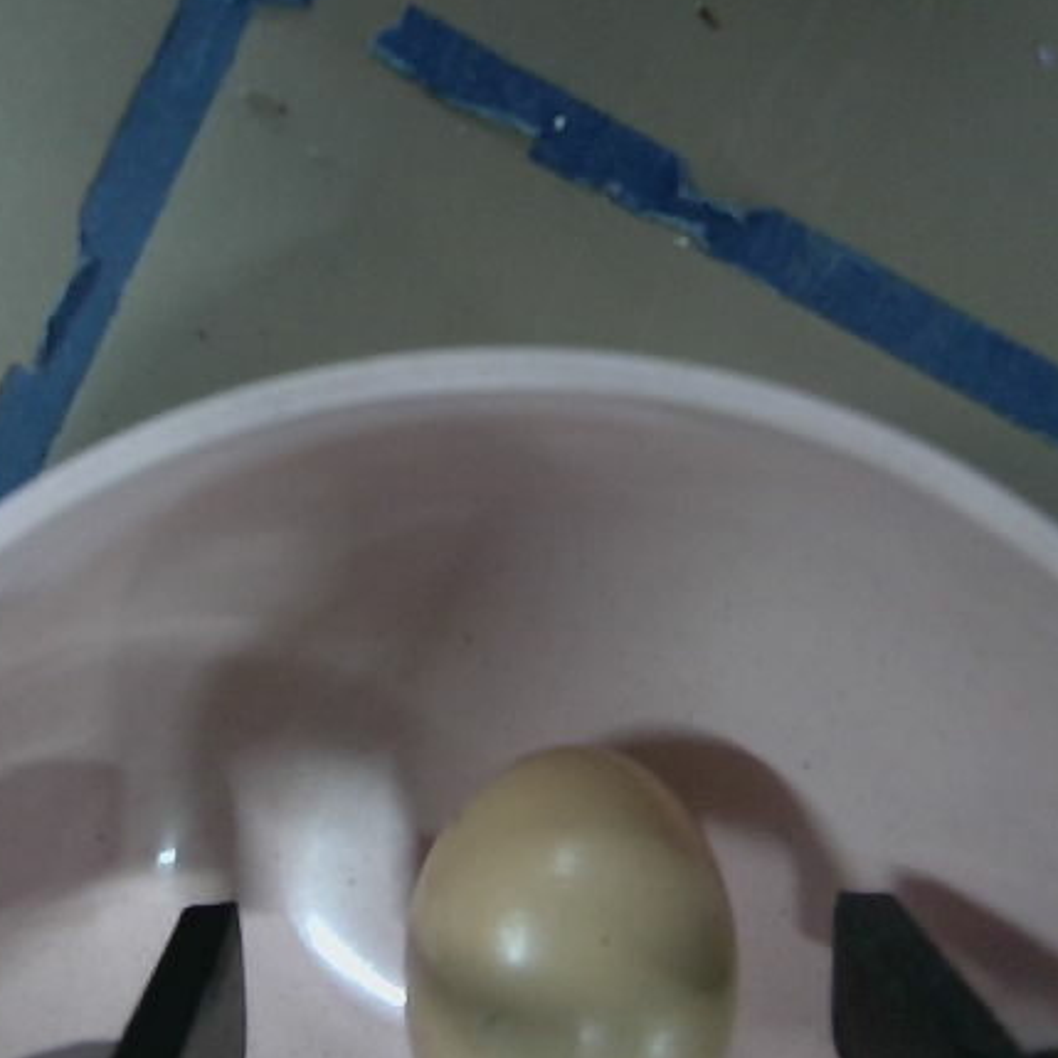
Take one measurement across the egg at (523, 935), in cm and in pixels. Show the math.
Real size ≈ 4.0 cm
Endpoints: (410, 935), (733, 935)
Size in the image = 733 - 410 = 323 px
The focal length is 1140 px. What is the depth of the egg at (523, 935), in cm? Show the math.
Distance = focal length × real size / size in the image = 1140 × 4.0 / 323 = 14.1 cm
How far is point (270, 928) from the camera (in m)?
0.163
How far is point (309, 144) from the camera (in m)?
0.153
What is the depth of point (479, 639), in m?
0.157
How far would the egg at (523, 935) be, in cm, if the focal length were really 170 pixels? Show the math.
Distance = focal length × real size / size in the image = 170 × 4.0 / 323 = 2.1 cm
